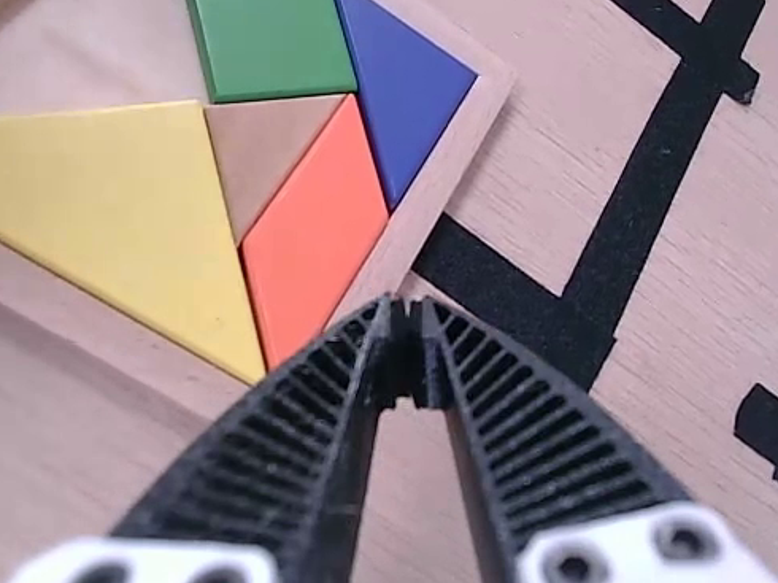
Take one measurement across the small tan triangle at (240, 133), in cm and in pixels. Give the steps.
Actual size: about 2.4 cm
Endpoints: (206, 108), (290, 169)
Apparent size = sqrt((290 - 206)^2 + (169 - 108)^2) = 104 px
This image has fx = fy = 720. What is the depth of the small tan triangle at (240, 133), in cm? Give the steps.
Distance = focal length * actual size / apparent size = 720 * 2.4 / 104 = 16.6 cm
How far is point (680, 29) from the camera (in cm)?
25.0
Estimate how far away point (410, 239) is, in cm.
17.8
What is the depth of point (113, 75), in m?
0.170
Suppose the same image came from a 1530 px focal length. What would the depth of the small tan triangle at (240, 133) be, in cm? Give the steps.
Distance = focal length * actual size / apparent size = 1530 * 2.4 / 104 = 35.3 cm
